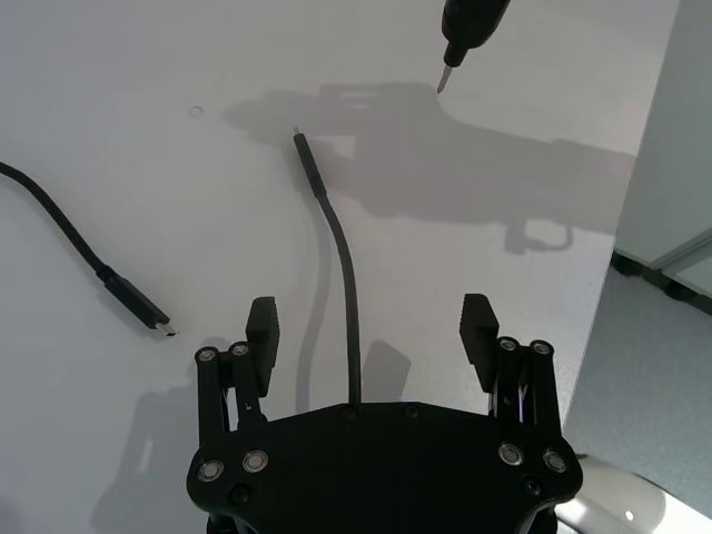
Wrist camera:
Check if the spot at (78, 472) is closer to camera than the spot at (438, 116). yes
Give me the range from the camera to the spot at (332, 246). about 21.6 cm
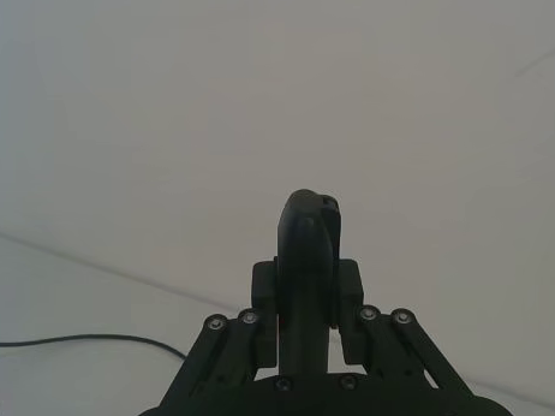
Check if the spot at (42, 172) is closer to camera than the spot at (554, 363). no
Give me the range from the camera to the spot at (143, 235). about 65.3 cm
